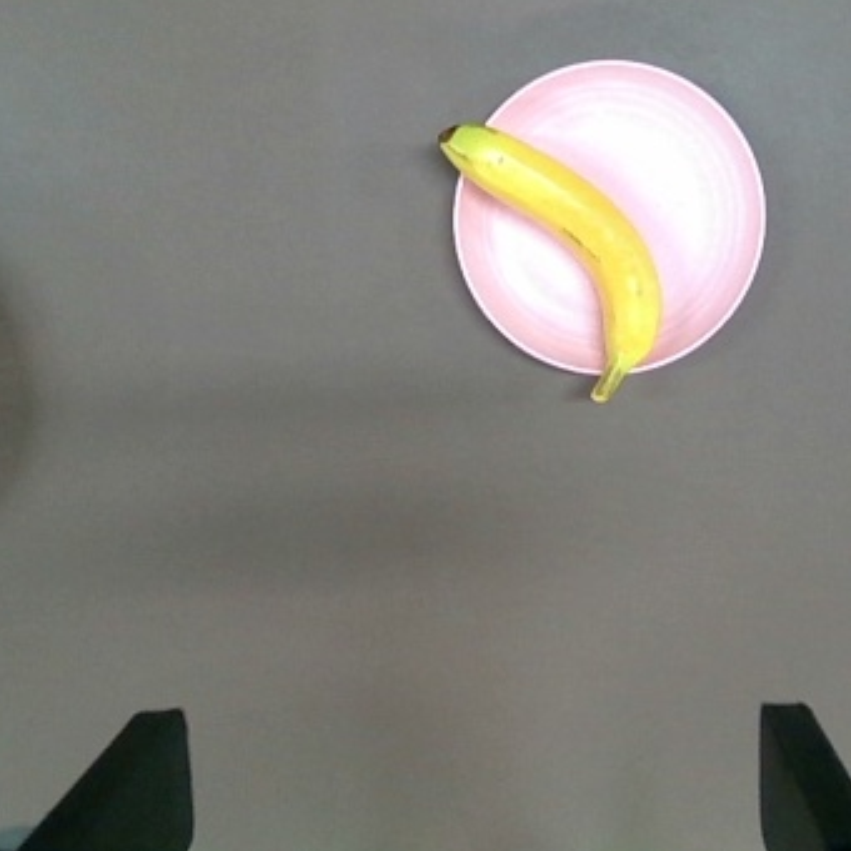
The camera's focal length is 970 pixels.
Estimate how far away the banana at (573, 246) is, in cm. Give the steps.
True size ≈ 16.3 cm
Edges: (504, 133), (642, 359)
Apparent size = √((642 - 504)² + (359 - 133)²) = 265 px
Distance from the camera = focal length × true size / apparent size = 970 × 16.3 / 265 = 59.7 cm
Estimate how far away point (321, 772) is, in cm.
70.2
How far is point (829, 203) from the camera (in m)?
0.636
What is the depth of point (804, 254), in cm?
64.1
